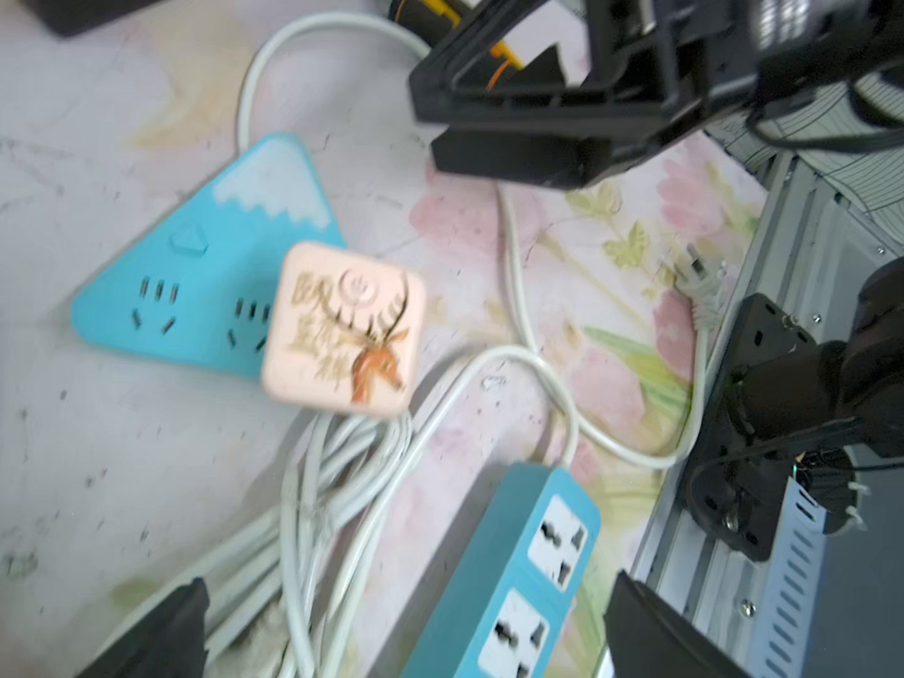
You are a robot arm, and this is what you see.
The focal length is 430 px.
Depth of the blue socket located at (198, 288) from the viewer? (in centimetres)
Approx. 20.2 cm.
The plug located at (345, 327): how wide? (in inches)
Approx. 2.1 in.
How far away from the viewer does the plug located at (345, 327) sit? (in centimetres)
Approx. 15.5 cm.
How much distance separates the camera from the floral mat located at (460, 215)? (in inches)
Approx. 12.1 in.
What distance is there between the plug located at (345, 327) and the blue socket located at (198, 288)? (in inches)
Approx. 3.6 in.
